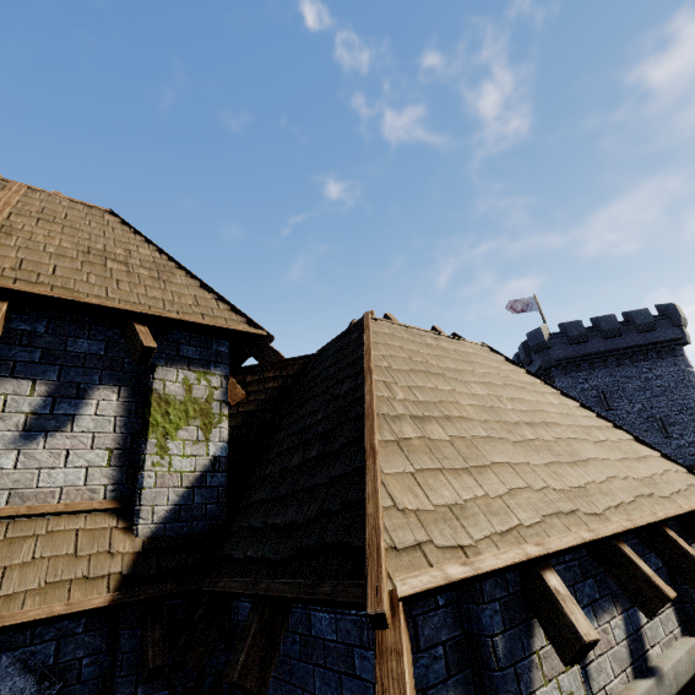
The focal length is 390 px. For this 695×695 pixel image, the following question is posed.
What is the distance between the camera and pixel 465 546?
2584 millimetres

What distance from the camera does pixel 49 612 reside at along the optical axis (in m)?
3.43

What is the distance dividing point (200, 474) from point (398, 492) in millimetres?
3064

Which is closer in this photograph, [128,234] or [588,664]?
[588,664]

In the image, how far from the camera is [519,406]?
5.34m

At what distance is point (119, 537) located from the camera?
421 cm

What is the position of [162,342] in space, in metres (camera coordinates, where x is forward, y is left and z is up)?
(5.25, 2.42, 0.06)

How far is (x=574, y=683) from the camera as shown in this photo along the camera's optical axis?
2909 mm

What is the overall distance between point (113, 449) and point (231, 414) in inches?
75.9

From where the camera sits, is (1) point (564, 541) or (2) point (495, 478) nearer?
(1) point (564, 541)

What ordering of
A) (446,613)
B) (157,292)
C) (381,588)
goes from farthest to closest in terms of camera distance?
(157,292), (446,613), (381,588)

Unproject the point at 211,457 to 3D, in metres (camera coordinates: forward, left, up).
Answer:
(5.02, 1.69, -1.38)

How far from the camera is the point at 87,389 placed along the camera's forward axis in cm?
474

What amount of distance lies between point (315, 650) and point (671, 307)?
121ft

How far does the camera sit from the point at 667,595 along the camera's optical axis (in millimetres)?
3246

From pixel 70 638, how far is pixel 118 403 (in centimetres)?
229

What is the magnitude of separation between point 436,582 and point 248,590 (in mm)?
1652

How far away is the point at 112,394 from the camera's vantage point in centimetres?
487

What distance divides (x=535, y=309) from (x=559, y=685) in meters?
34.5

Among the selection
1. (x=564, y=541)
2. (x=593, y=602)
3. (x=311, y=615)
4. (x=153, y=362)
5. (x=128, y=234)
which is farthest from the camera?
(x=128, y=234)

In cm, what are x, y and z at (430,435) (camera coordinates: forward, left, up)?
(362, -78, -82)

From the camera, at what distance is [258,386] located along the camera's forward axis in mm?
6741

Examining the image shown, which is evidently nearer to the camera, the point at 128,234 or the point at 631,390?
the point at 128,234
